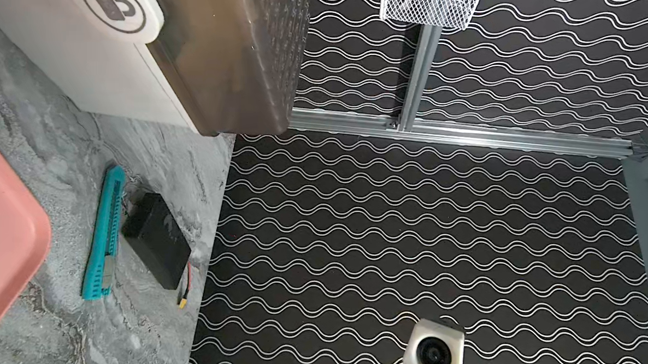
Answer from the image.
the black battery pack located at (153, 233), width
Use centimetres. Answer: roughly 6.9 centimetres
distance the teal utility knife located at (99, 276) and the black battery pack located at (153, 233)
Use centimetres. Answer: roughly 8.7 centimetres
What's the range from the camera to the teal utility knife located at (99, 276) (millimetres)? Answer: roughly 412 millimetres
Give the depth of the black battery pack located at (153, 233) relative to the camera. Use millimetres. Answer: roughly 487 millimetres
